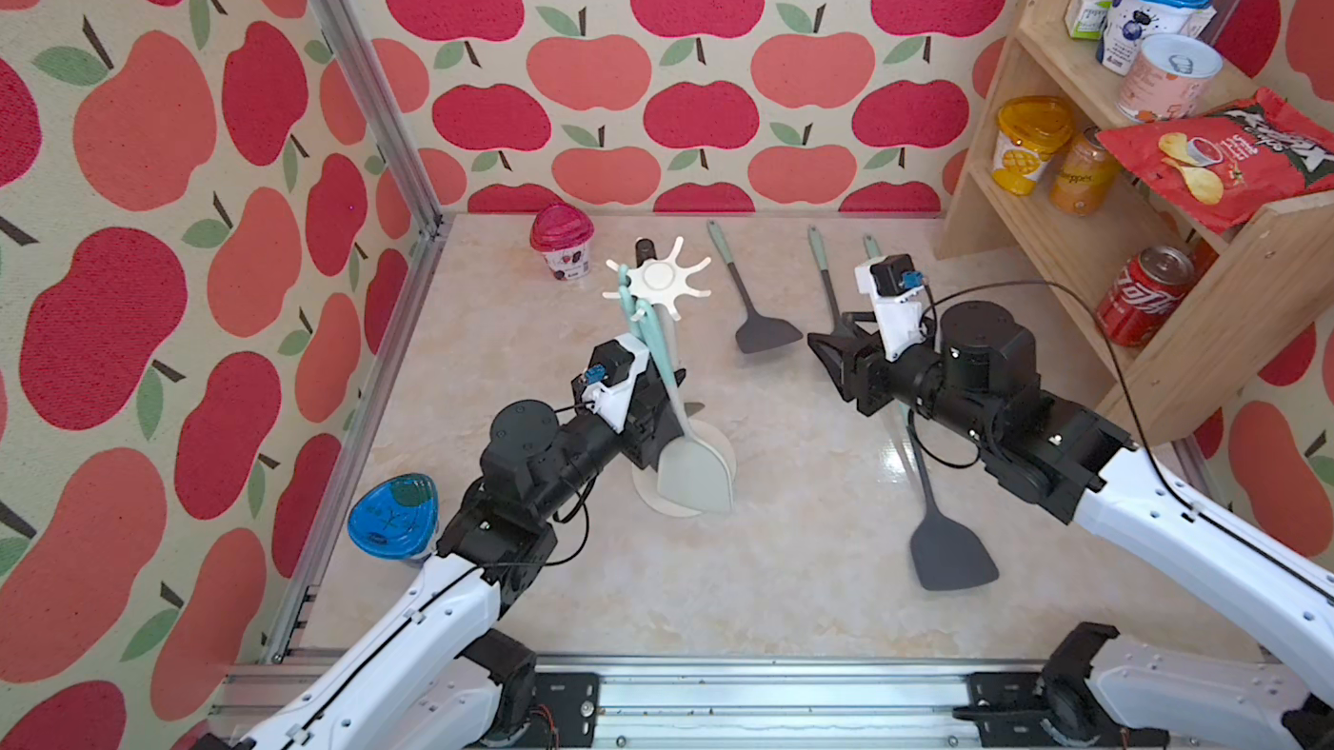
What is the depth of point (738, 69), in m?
1.06
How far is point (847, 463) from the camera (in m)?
0.95
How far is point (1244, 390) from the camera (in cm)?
90.2
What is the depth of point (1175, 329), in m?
0.69
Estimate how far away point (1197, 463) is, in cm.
99.2
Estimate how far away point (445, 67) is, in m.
1.04
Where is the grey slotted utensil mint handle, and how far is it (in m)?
(945, 555), 0.883 m
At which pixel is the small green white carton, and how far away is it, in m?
(1090, 4), 0.795 m
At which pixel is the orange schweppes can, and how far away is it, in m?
(1083, 177), 0.884 m
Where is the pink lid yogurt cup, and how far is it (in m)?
(560, 233), 1.072 m
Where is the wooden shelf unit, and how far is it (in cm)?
(1159, 310), 73.5 cm
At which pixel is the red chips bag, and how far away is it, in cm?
(1215, 171), 63.3 cm
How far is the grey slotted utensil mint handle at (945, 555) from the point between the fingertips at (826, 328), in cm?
37.4
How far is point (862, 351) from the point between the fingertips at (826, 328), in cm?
8.9
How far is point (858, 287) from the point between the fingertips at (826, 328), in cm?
10.3
